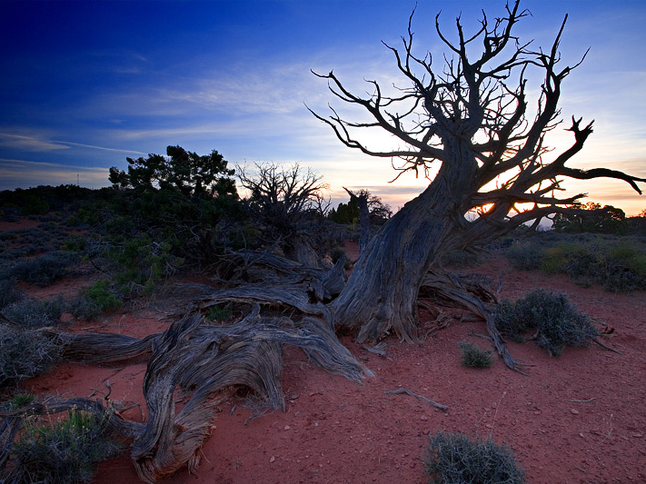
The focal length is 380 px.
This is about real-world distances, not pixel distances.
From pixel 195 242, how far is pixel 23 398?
20.4 ft

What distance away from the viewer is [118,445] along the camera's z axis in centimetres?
330

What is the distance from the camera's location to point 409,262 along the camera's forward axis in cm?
598

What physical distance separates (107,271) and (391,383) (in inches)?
346

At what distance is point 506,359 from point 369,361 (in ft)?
6.16

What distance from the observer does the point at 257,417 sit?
3.96 m

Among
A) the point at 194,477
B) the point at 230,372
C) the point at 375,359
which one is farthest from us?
the point at 375,359

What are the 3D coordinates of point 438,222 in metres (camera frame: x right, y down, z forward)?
(1.85, -0.32, 5.97)

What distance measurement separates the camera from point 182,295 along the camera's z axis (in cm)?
897

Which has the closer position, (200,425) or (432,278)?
(200,425)

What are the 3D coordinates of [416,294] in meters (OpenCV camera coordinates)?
(1.56, 0.87, 6.19)

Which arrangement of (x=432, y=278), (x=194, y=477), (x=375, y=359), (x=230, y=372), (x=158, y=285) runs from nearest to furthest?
(x=194, y=477)
(x=230, y=372)
(x=375, y=359)
(x=432, y=278)
(x=158, y=285)

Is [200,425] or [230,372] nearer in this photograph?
[200,425]

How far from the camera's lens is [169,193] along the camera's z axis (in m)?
9.38

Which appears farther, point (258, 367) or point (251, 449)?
point (258, 367)

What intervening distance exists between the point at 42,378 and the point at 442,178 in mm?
6164

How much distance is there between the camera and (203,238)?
9796mm

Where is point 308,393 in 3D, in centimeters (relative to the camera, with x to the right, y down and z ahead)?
(-17, 177, 440)

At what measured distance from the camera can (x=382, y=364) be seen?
5.15 m

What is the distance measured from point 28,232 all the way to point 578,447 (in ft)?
79.8

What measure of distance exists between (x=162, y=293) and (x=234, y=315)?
107 inches

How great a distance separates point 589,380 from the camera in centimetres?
456

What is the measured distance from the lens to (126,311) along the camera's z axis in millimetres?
7931
